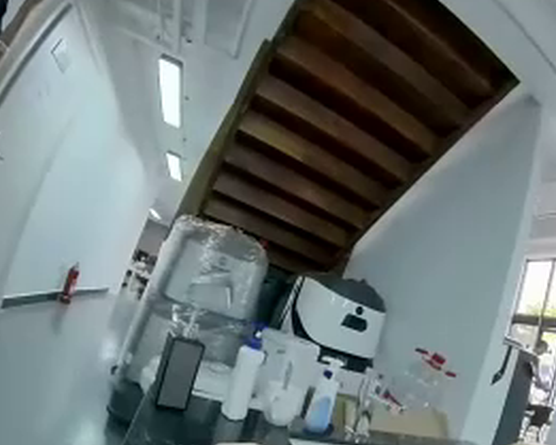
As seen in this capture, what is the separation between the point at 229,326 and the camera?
1.602m

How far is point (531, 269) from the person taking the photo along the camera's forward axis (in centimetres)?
441.2

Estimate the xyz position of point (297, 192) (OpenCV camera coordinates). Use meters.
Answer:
(0.136, -0.220, 2.436)

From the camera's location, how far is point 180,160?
4.981 meters

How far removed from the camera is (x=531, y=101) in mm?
1533

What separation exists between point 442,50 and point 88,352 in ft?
11.008

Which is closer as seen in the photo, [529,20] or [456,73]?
[529,20]

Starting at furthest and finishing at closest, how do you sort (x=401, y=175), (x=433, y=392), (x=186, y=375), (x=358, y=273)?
(x=358, y=273)
(x=401, y=175)
(x=433, y=392)
(x=186, y=375)

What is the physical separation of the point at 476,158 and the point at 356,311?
47.91 inches

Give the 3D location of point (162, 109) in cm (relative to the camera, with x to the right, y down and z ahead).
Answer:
(-118.3, -115.0, 343.4)

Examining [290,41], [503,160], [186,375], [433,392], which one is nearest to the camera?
[186,375]

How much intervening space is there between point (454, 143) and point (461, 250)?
30.36 inches

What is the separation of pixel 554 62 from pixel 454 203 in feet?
3.175

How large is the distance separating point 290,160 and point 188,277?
1.158m

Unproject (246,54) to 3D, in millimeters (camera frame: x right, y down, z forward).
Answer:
(-276, -1226, 2415)

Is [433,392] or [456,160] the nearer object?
[433,392]

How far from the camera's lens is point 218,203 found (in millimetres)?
2680

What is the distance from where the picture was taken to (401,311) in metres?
1.737

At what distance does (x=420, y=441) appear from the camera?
0.681 m

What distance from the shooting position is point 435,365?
46.26 inches

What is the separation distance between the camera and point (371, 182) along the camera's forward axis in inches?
92.06

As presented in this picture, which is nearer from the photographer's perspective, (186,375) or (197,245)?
(186,375)

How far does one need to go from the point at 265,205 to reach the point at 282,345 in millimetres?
1440
